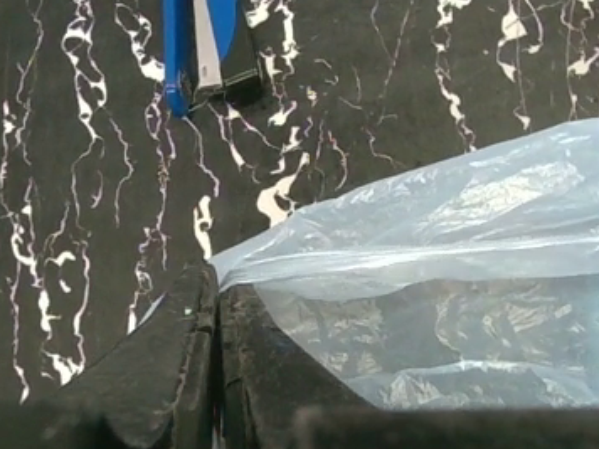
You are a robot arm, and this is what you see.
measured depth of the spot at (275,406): 0.08m
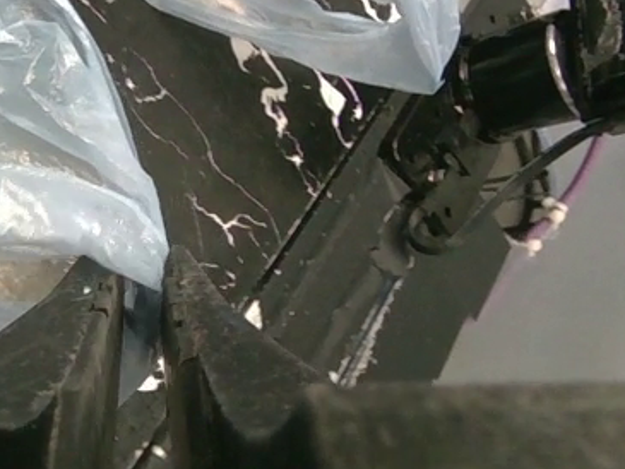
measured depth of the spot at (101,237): 0.13m
